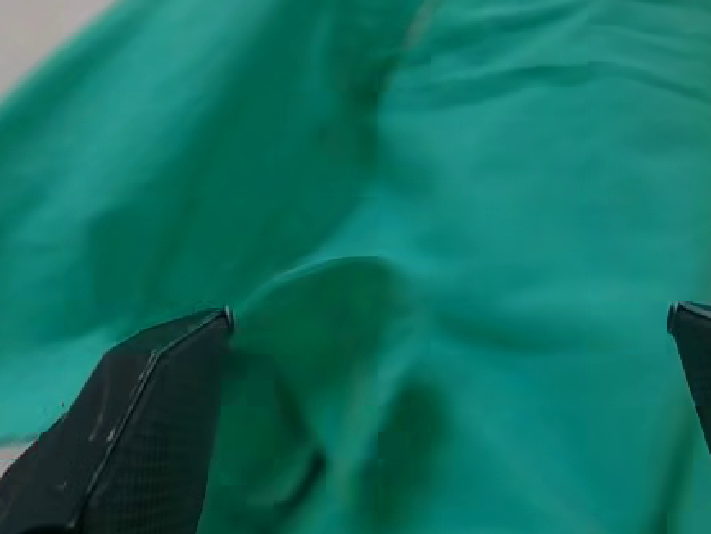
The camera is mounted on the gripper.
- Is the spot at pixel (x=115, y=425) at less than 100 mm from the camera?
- Yep
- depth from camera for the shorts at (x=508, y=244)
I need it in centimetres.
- Roughly 15.9 cm from the viewpoint.
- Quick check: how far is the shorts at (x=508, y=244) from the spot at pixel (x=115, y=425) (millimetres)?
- Approximately 114 mm.
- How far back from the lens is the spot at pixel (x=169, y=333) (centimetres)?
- Its depth is about 8.5 cm.
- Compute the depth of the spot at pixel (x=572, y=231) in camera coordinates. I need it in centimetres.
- It's roughly 15.6 cm from the lens.
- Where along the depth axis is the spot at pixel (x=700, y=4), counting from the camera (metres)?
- The camera is 0.190 m from the spot at pixel (x=700, y=4).
